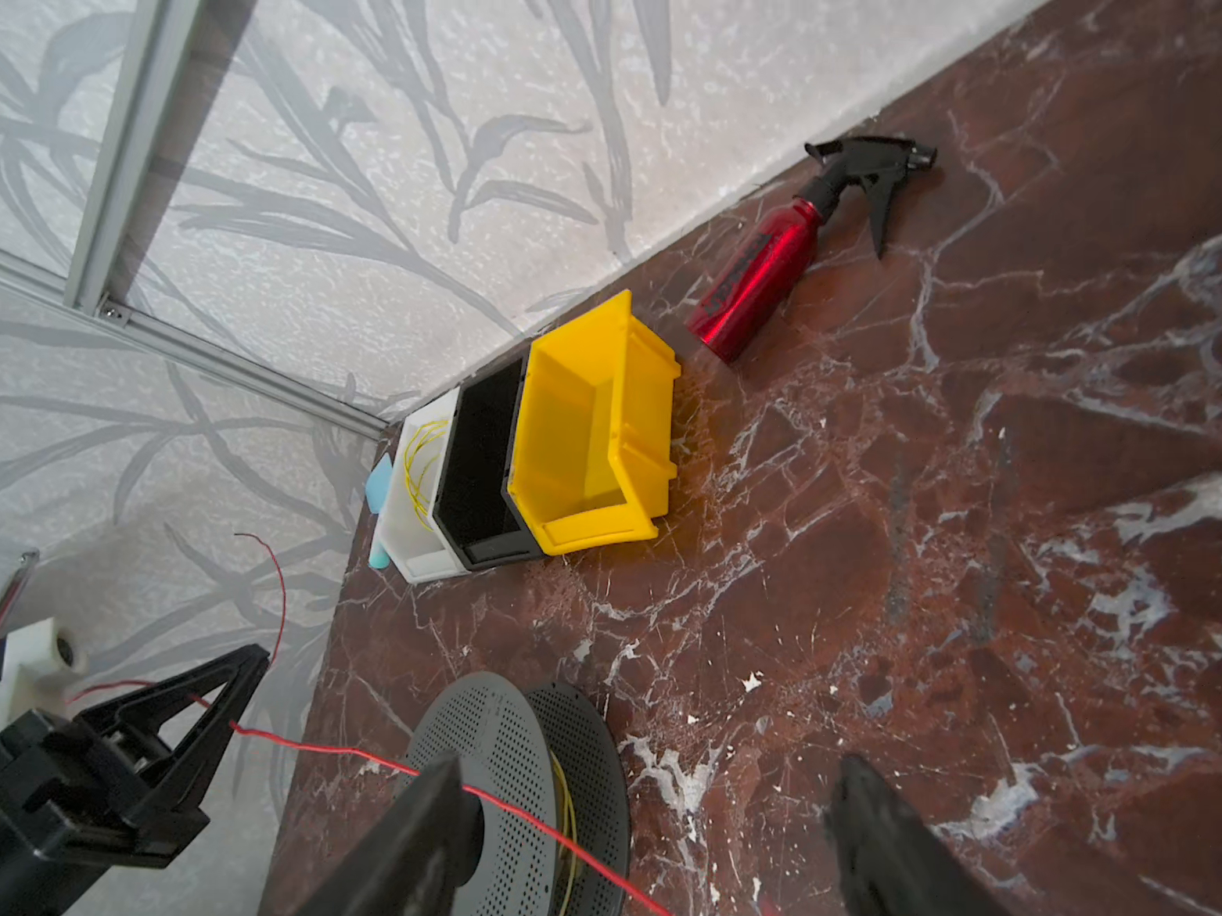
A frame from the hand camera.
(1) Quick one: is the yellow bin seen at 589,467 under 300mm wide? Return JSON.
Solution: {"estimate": true}
